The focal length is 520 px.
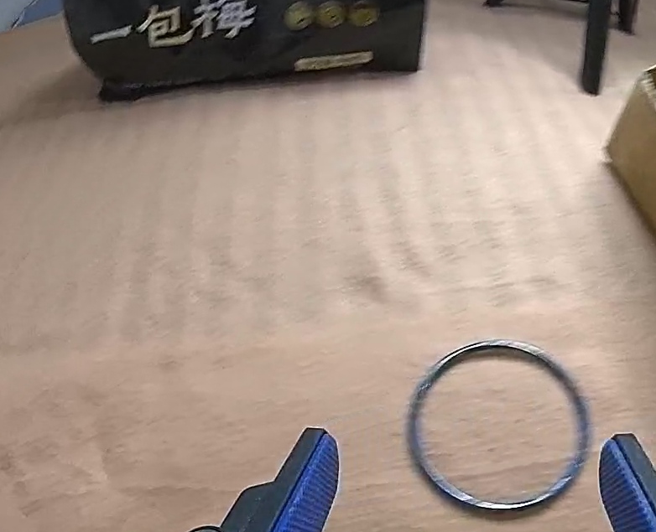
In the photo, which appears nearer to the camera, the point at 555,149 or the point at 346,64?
the point at 555,149

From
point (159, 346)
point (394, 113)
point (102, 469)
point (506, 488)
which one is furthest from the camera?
point (394, 113)

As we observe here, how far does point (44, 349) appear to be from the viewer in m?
0.227

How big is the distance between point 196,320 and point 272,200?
7.2cm

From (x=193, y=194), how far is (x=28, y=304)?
0.354 feet

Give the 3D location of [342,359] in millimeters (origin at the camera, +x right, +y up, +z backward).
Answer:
(5, -38, -207)

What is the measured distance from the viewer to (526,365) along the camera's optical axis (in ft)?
0.639

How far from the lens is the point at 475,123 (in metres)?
0.282

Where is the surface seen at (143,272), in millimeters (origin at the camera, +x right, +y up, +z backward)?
(-92, -2, -244)

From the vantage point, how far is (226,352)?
0.706 feet

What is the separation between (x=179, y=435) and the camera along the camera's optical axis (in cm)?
19.7

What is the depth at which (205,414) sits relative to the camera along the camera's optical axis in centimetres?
20.1

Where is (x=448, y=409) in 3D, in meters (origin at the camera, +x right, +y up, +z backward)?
(0.045, -0.055, -0.189)

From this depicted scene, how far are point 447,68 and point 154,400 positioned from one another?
0.262 m

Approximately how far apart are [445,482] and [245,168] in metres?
0.188

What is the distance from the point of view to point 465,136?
0.906 feet

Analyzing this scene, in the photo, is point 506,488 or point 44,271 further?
point 44,271

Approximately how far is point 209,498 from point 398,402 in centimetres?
8.4

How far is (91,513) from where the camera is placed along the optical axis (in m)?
0.181

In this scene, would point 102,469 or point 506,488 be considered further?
point 102,469

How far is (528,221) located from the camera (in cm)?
23.7

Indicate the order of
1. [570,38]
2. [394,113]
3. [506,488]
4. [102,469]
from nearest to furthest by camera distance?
[506,488]
[102,469]
[394,113]
[570,38]

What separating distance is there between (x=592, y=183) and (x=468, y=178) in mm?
69
